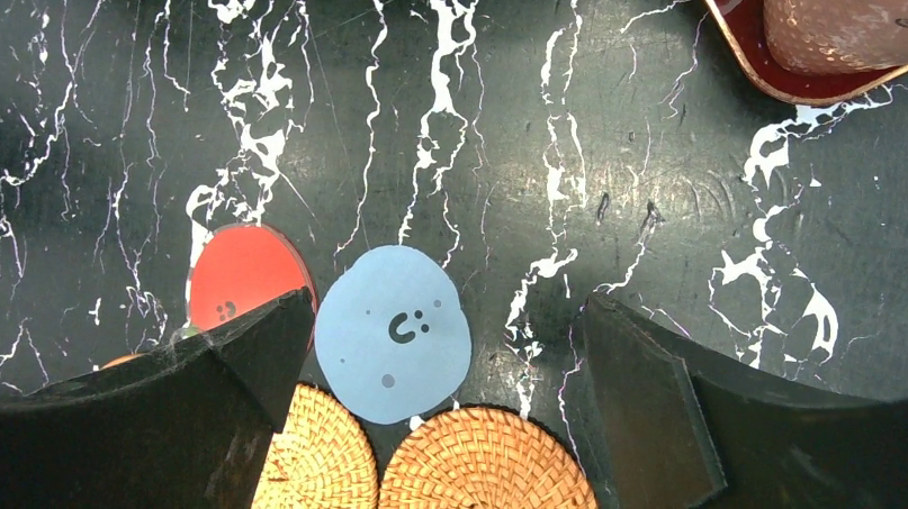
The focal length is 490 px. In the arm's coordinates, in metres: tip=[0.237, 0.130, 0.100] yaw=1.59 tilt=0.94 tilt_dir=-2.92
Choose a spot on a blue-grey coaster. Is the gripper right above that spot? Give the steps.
Blue-grey coaster: pixel (393, 335)
Where the gripper would land: (498, 287)
Error right in the image: about -0.053 m
Error up in the image: about -0.024 m
Image right, in the arm's axes = (cos(yaw), sin(yaw)) = (cos(1.59), sin(1.59)) = (-0.019, 1.000)
Image up, in the arm's axes = (-sin(yaw), cos(yaw)) = (-1.000, -0.019)
Move = error right * image right + error up * image up = -0.053 * (-0.019, 1.000) + (-0.024) * (-1.000, -0.019) = (0.025, -0.053) m
Goal = tip + move = (0.237, 0.130) + (0.025, -0.053) = (0.262, 0.077) m
Length of the move = sqrt(0.025^2 + (-0.053)^2) = 0.059 m
Lined up (within 0.02 m)? 0.059 >= 0.02, so no
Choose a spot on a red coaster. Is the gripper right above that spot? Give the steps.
Red coaster: pixel (248, 270)
Where the gripper would land: (498, 287)
Error right in the image: about -0.138 m
Error up in the image: about 0.009 m
Image right, in the arm's axes = (cos(yaw), sin(yaw)) = (cos(1.59), sin(1.59)) = (-0.019, 1.000)
Image up, in the arm's axes = (-sin(yaw), cos(yaw)) = (-1.000, -0.019)
Move = error right * image right + error up * image up = -0.138 * (-0.019, 1.000) + 0.009 * (-1.000, -0.019) = (-0.006, -0.138) m
Goal = tip + move = (0.237, 0.130) + (-0.006, -0.138) = (0.231, -0.008) m
Length of the move = sqrt((-0.006)^2 + (-0.138)^2) = 0.138 m
Lined up (within 0.02 m)? 0.138 >= 0.02, so no
